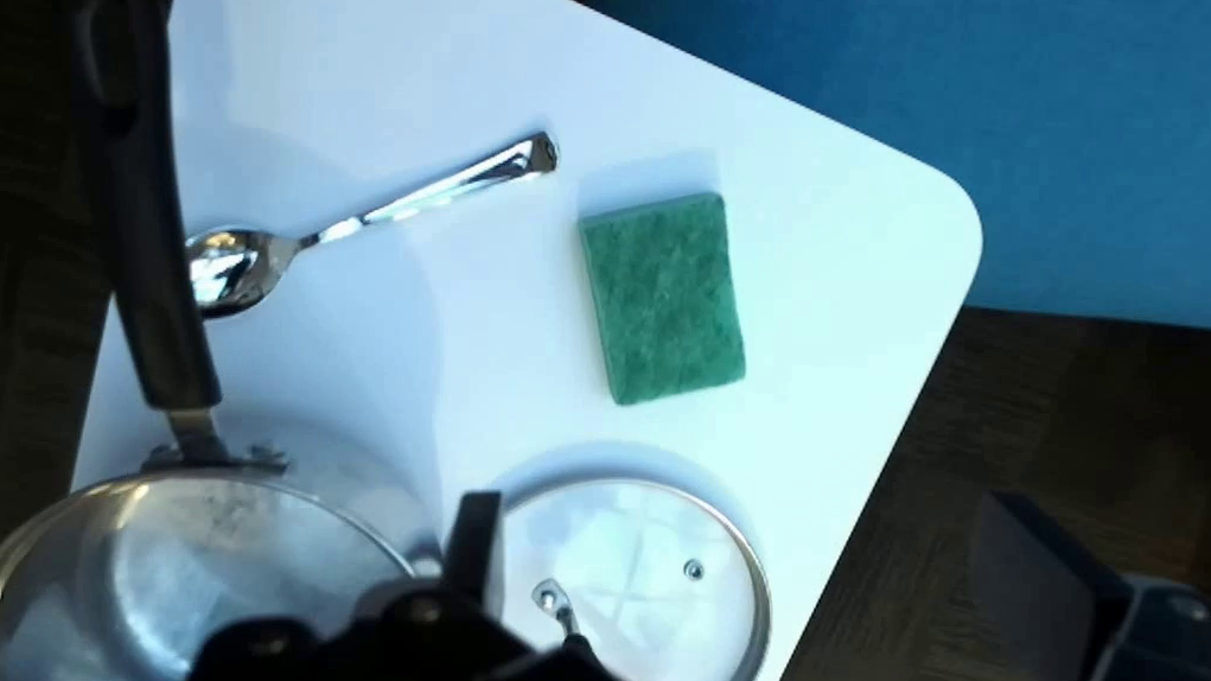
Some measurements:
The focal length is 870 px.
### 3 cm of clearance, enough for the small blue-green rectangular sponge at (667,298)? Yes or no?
no

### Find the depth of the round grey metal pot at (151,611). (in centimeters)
37.5

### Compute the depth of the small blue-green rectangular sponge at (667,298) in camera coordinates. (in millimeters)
384

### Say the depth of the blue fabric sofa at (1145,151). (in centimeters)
56.3

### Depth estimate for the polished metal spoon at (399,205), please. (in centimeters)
35.8

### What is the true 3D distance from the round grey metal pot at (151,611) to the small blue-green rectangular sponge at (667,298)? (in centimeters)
26.2

